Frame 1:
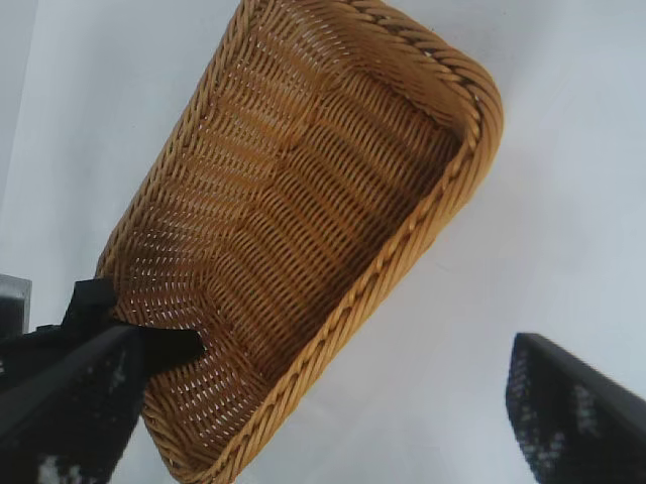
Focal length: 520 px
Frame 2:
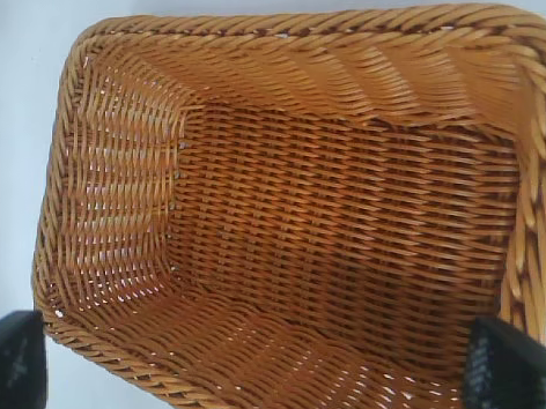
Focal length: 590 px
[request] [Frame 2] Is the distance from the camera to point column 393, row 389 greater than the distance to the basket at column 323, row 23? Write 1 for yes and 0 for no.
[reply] 1
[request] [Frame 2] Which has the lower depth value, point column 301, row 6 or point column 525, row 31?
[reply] point column 525, row 31
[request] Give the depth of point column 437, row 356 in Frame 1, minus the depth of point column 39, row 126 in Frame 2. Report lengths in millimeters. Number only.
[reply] -187
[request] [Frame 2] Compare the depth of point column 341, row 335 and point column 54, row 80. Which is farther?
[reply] point column 54, row 80
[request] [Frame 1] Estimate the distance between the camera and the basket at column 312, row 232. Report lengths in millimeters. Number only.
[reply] 364
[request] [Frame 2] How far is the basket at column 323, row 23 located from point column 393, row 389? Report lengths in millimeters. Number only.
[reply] 173
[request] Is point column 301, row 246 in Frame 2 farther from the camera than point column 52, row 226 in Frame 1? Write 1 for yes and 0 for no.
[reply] 0
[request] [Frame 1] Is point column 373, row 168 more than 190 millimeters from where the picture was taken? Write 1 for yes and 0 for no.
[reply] 1
